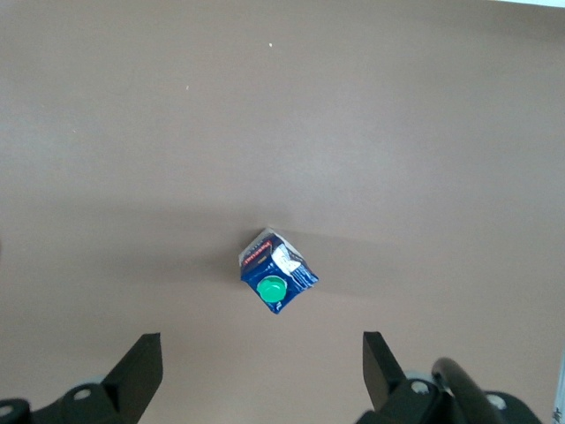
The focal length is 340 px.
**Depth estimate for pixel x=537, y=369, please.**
approximately 0.631 meters

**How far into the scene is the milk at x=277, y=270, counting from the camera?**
approximately 0.408 meters

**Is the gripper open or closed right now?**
Open

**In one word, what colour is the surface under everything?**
Beige

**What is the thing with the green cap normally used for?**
Holding a drink or other liquid

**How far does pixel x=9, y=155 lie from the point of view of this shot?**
approximately 0.571 meters

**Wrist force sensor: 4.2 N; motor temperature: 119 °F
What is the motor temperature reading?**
119 °F

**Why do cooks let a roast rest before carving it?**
Resting helps the meat keep its juices when it is cut.

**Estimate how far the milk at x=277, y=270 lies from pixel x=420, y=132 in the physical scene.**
approximately 0.367 meters

